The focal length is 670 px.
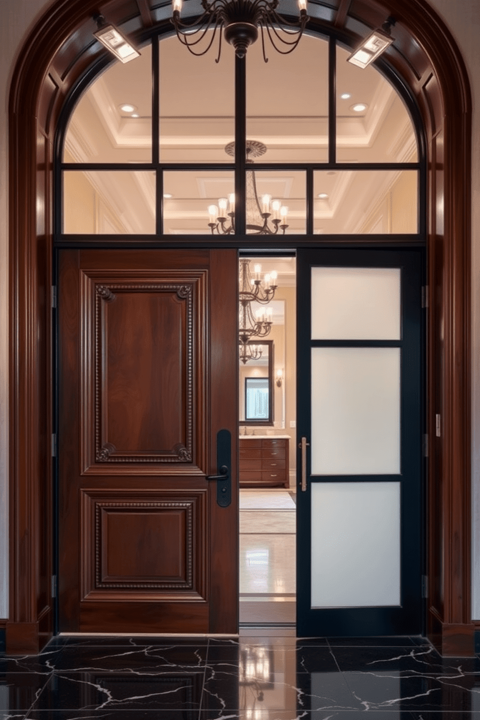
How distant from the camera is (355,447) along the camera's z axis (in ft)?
12.5

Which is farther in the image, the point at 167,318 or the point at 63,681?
the point at 167,318

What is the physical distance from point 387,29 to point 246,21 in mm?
1500

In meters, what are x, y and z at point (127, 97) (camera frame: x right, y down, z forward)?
(-0.66, -1.54, 3.91)

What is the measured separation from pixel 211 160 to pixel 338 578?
8.24 feet

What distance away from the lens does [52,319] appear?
380 centimetres

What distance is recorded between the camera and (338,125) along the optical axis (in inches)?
153

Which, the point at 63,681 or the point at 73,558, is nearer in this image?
the point at 63,681

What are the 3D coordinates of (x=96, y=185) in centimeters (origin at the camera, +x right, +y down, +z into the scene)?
(-84, -102, 390)

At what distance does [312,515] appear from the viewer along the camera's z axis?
3.79m

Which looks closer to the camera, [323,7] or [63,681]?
[63,681]

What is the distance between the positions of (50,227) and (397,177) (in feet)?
6.67

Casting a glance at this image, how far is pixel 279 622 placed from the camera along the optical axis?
3.96m

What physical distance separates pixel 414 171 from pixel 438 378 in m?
1.24

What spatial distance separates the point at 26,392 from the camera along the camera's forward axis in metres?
3.54

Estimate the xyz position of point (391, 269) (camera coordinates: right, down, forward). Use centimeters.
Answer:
(88, -52, 387)

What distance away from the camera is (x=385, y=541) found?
12.5 feet

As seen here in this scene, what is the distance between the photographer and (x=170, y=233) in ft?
12.5

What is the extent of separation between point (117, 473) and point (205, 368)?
780mm

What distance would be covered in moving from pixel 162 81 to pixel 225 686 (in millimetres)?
3280

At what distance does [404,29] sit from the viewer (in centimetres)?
363
